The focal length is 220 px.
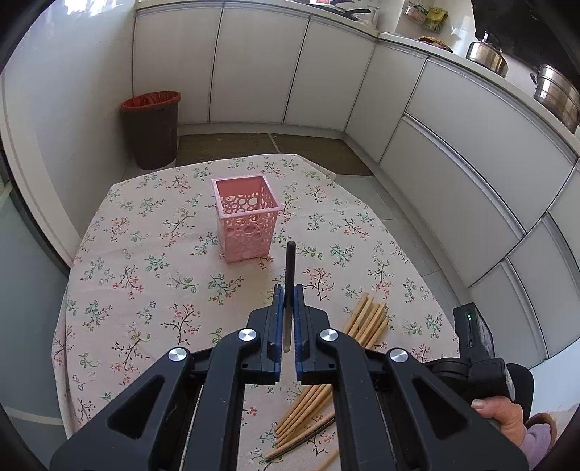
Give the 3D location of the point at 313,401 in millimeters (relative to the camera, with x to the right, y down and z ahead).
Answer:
(27, 194, 210)

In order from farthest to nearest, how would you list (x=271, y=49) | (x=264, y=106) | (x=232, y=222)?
(x=264, y=106)
(x=271, y=49)
(x=232, y=222)

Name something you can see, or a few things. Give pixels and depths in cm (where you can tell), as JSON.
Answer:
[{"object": "pink basket", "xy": [246, 217], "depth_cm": 25.5}, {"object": "black chopstick", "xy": [290, 267]}, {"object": "brown bin", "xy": [152, 130], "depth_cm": 67.0}]

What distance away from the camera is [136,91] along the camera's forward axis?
0.694 m

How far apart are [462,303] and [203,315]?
35.20 inches

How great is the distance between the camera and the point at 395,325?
30.5 cm

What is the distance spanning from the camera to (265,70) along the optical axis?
0.846 m

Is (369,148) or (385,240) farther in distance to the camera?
(369,148)

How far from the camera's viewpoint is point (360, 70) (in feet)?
3.062

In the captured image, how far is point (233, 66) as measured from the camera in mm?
786

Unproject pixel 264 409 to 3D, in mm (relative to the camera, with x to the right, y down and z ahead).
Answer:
(-30, 199, 200)

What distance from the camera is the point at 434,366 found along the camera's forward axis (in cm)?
14.3

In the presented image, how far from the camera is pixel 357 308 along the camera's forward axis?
1.016ft

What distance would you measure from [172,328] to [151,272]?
92 millimetres

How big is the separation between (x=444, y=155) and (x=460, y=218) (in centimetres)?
24.9

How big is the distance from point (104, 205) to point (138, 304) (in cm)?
23.5

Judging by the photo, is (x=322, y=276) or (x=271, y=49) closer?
(x=322, y=276)

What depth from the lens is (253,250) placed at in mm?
319
